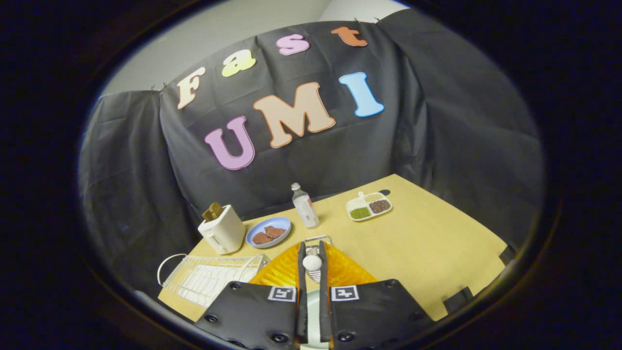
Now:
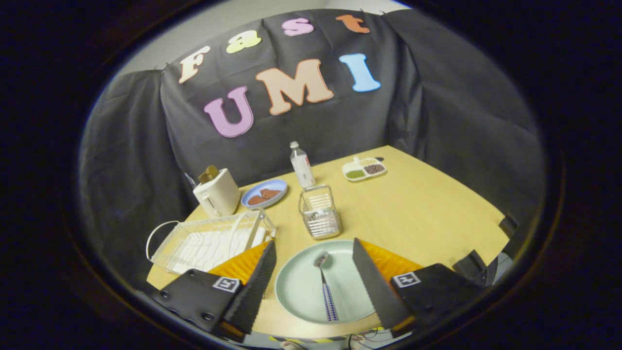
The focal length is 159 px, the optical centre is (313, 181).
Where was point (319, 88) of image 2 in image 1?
[319, 116]
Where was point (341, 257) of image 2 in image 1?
hidden
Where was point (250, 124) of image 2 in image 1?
[251, 157]
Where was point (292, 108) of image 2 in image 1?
[293, 140]
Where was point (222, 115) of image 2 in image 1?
[223, 147]
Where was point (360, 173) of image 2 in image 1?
[365, 211]
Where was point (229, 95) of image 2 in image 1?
[228, 126]
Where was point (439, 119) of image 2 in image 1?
[445, 138]
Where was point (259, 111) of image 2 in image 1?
[260, 144]
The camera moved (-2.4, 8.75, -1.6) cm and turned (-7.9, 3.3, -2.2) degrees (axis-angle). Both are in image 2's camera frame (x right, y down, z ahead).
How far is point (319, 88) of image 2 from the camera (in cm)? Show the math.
Match in image 1: (319, 116)
Lens distortion: too large to triangulate
Depth by eye ≈ 73.3 cm
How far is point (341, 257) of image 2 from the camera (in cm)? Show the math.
Match in image 1: hidden, so can't triangulate
Depth by eye ≈ 28.6 cm
